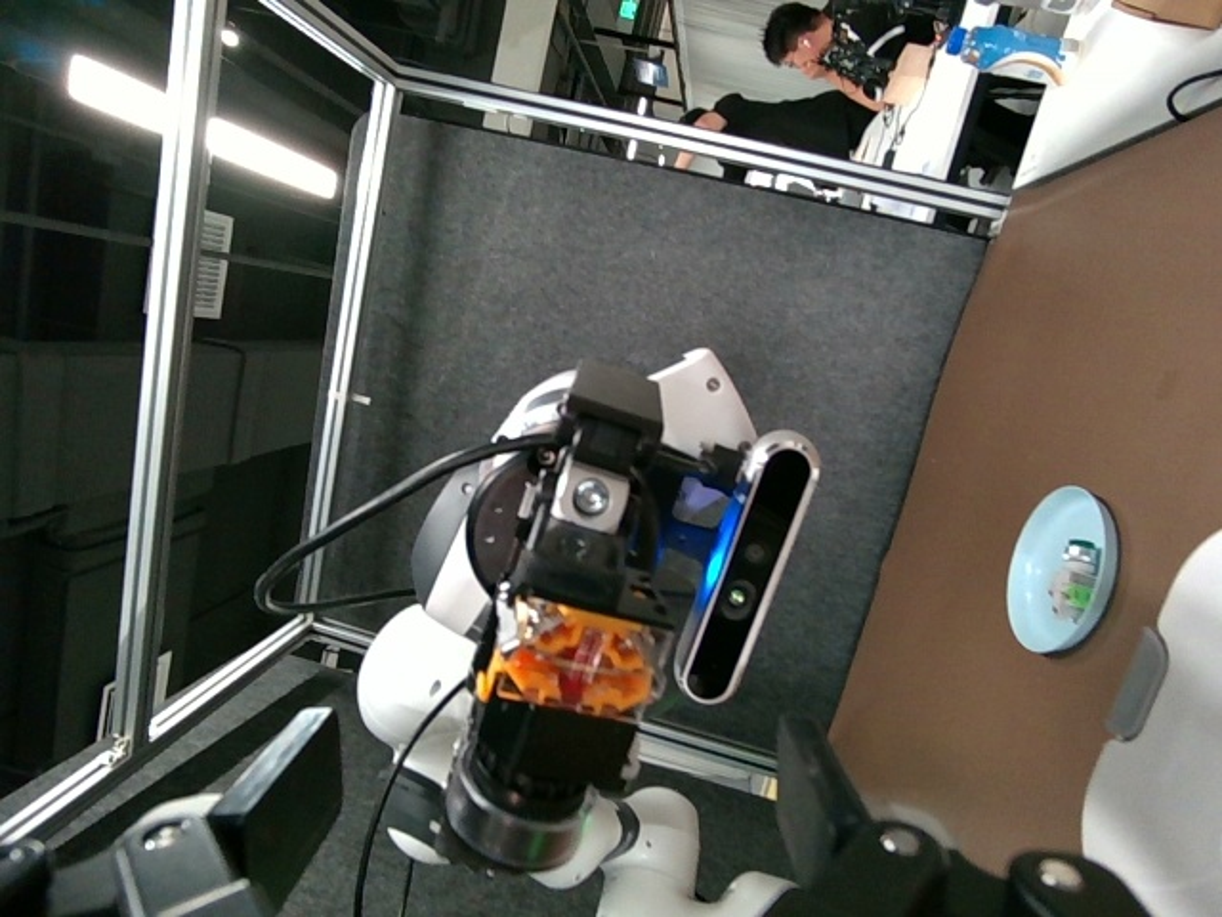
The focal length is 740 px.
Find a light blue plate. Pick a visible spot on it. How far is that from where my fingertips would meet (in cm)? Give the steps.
Where the fingertips would meet: at (566, 731), depth ≈ 16.4 cm
Light blue plate: at (1066, 516), depth ≈ 81.4 cm
Forward = object depth - fingertip depth = 81.4 - 16.4 = 65.0 cm
Right of the fingertips ≈ 51.1 cm
Down from the fingertips ≈ 0.1 cm
Straight-line distance = sqrt(forward^2 + right^2 + down^2) = sqrt(65.0^2 + 51.1^2 + 0.1^2) = 82.7 cm
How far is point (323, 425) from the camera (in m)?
1.578
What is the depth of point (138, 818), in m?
1.067
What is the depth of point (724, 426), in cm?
37.0
